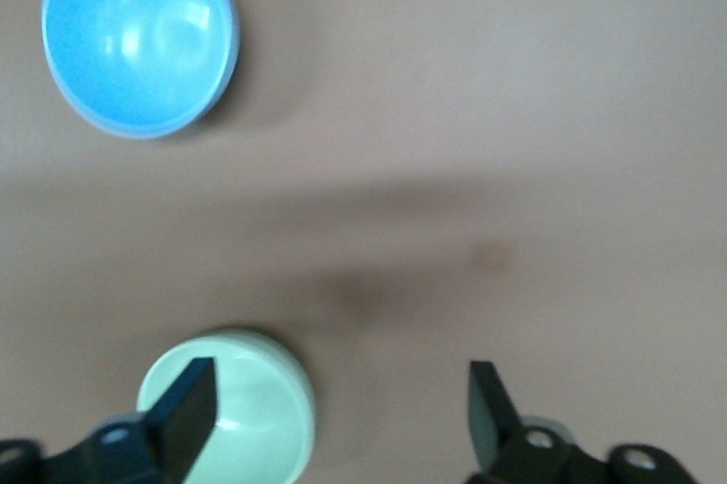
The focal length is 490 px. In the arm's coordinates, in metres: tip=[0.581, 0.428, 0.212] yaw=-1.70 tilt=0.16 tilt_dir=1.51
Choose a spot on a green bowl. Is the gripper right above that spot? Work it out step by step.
Green bowl: at (255, 454)
Where the gripper would land: (406, 240)
Error right in the picture ≈ -0.113 m
Error up in the picture ≈ -0.164 m
Picture right, in the arm's axes = (cos(yaw), sin(yaw)) = (cos(-1.70), sin(-1.70)) = (-0.129, -0.992)
Picture up, in the arm's axes = (-sin(yaw), cos(yaw)) = (0.992, -0.129)
Move = error right × picture right + error up × picture up = -0.113 × (-0.129, -0.992) + (-0.164) × (0.992, -0.129) = (-0.148, 0.133) m
New position = tip + move = (0.581, 0.428) + (-0.148, 0.133) = (0.433, 0.561) m
Length of the move = √((-0.148)² + 0.133²) = 0.199 m
Lined up (within 0.02 m)? 0.199 ≥ 0.02, so no
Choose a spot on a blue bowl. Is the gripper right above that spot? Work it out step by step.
Blue bowl: at (142, 27)
Where the gripper would land: (406, 240)
Error right in the picture ≈ -0.187 m
Error up in the picture ≈ 0.157 m
Picture right, in the arm's axes = (cos(yaw), sin(yaw)) = (cos(-1.70), sin(-1.70)) = (-0.129, -0.992)
Picture up, in the arm's axes = (-sin(yaw), cos(yaw)) = (0.992, -0.129)
Move = error right × picture right + error up × picture up = -0.187 × (-0.129, -0.992) + 0.157 × (0.992, -0.129) = (0.180, 0.165) m
New position = tip + move = (0.581, 0.428) + (0.180, 0.165) = (0.761, 0.593) m
Length of the move = √(0.180² + 0.165²) = 0.244 m
Lined up (within 0.02 m)? 0.244 ≥ 0.02, so no
